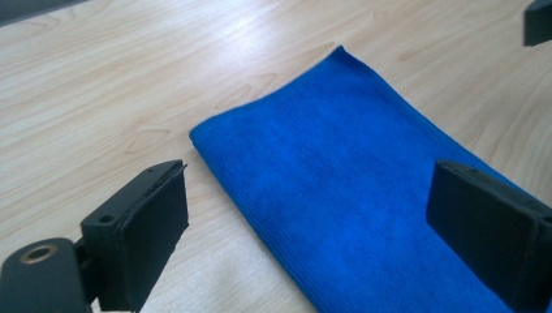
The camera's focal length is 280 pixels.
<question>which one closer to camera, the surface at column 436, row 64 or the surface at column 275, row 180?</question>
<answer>surface at column 275, row 180</answer>
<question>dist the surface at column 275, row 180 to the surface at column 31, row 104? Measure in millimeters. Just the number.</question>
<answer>188</answer>
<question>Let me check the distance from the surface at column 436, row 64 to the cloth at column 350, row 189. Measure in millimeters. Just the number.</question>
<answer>166</answer>
